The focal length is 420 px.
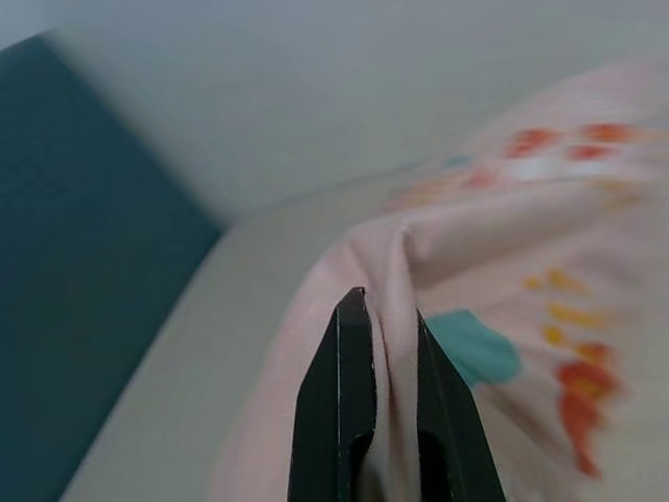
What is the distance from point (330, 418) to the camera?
0.070 metres

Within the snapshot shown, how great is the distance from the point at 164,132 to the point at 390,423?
0.892m

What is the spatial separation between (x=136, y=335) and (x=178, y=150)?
409mm

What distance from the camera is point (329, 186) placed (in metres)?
0.834

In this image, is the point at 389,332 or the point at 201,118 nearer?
the point at 389,332

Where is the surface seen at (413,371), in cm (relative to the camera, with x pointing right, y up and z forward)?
(1.5, -2.3, 7.9)

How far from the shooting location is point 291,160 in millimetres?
821

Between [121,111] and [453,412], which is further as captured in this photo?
[121,111]

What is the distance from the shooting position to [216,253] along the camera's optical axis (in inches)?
40.68

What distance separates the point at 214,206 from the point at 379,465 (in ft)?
2.954

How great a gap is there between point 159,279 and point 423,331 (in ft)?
3.314

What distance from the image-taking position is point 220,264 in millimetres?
1022

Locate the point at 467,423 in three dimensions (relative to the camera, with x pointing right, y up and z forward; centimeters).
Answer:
(2.3, -3.0, 7.1)

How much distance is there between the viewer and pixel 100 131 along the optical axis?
931 mm

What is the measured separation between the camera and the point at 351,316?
90mm

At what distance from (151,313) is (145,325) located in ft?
0.101

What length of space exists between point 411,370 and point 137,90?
2.973 ft

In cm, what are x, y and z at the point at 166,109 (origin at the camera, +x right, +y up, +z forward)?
(-32.9, 26.9, 82.8)

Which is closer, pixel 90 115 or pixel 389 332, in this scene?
pixel 389 332

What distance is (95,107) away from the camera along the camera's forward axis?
92.7cm

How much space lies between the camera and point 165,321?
0.968 m
